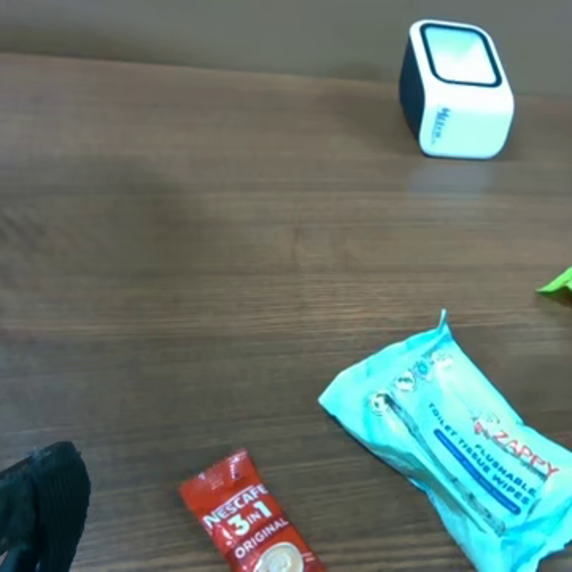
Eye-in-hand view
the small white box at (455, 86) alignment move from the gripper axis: right 9.2 cm, up 3.1 cm
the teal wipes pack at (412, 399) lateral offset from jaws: right 3.0 cm
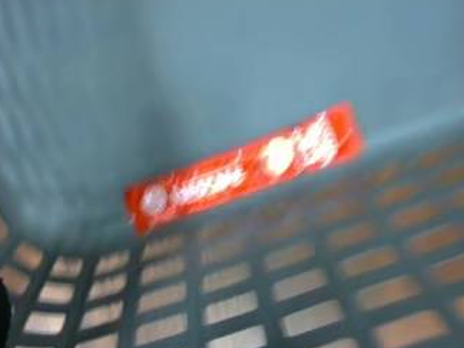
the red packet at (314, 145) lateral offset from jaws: right 4.4 cm
